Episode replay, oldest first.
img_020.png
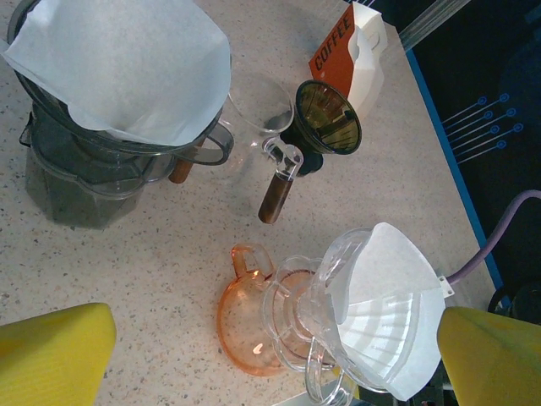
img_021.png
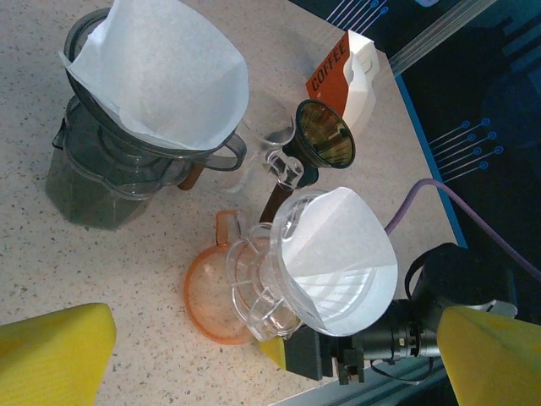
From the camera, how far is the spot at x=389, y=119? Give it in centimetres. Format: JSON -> {"value_cm": 76.2}
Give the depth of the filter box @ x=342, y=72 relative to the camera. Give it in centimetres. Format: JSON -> {"value_cm": 51.7}
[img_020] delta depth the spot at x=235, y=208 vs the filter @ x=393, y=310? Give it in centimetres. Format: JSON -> {"value_cm": 16.7}
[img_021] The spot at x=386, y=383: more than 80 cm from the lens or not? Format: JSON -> {"value": false}
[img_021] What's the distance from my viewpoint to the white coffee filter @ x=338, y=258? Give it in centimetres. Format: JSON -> {"value_cm": 22.8}
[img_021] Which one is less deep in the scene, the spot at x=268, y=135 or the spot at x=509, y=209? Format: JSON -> {"value": "spot at x=268, y=135"}
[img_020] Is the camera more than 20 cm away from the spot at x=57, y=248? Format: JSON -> {"value": true}
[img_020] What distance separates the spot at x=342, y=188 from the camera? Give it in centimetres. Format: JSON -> {"value_cm": 50.2}
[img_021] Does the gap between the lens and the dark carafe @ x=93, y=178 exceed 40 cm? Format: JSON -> {"value": false}
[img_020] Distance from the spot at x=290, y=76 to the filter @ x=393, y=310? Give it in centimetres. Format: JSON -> {"value_cm": 41.8}
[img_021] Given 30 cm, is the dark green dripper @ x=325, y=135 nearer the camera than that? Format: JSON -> {"value": false}
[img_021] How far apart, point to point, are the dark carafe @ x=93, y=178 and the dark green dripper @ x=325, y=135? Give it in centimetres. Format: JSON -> {"value_cm": 34.4}
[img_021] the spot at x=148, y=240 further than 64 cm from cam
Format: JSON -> {"value": false}
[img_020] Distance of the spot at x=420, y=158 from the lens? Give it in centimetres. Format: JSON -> {"value_cm": 67.0}
